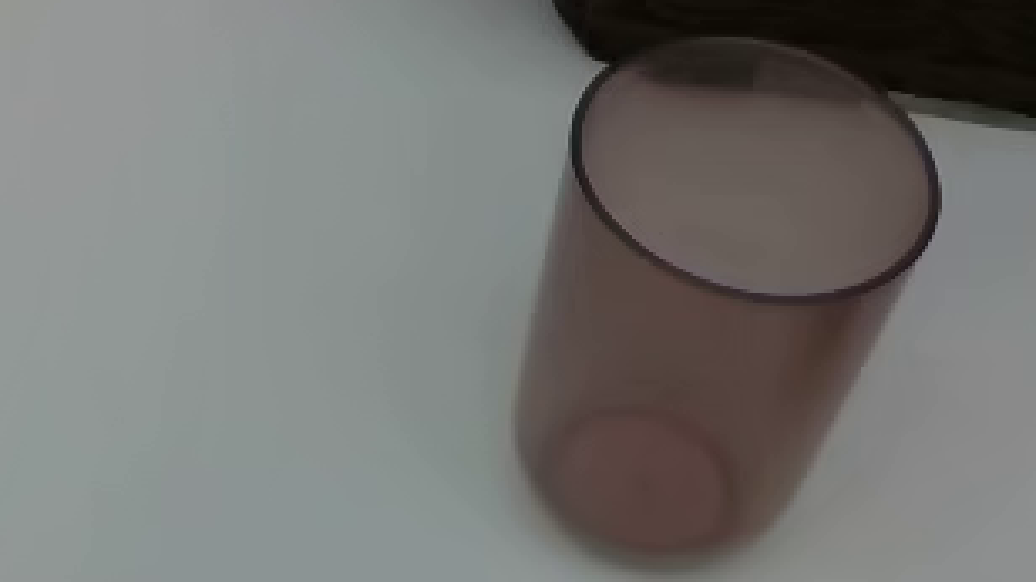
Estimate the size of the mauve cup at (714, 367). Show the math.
Actual size ~ 10.5 cm
Opposite edges: (676, 558), (780, 47)
Size in pixels = sqrt((780 - 676)**2 + (558 - 47)**2) = 521 px
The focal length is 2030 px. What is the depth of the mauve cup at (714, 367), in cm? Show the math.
Distance = focal length * actual size / size in pixels = 2030 * 10.5 / 521 = 40.9 cm
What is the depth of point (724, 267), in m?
0.41
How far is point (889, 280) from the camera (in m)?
0.36
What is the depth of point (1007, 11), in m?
0.49
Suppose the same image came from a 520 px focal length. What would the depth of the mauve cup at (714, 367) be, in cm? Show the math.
Distance = focal length * actual size / size in pixels = 520 * 10.5 / 521 = 10.5 cm
